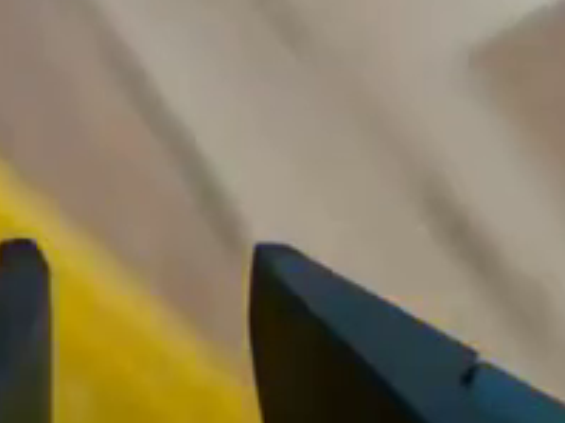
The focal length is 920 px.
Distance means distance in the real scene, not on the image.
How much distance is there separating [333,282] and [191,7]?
0.390ft

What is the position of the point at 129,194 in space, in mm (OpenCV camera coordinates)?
(-32, -3, 191)

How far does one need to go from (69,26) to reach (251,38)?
0.133 feet

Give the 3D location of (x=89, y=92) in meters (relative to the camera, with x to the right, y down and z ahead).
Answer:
(-0.042, -0.026, 0.197)

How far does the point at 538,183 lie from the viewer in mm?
193

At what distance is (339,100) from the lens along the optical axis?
7.75 inches

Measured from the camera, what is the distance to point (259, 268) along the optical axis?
0.102m

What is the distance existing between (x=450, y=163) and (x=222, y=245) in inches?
1.88

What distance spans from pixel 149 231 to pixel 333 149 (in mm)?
41

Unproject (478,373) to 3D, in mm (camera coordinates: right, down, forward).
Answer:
(15, 13, 79)

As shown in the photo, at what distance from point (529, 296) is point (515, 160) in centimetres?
2.7

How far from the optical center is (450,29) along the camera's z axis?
0.201 metres

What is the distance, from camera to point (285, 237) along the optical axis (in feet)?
0.623

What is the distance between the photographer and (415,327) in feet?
0.288

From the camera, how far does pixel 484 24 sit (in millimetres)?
201

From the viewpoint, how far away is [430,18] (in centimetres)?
20.1

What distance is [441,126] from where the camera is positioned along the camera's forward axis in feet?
0.642

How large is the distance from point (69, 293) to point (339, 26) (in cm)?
8.7
